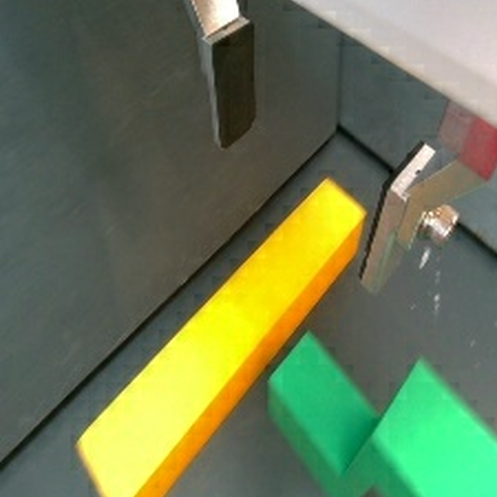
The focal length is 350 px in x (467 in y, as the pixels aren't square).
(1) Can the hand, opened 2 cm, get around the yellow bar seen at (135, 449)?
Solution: nope
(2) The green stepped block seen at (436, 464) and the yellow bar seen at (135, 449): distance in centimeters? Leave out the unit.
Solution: 13.7
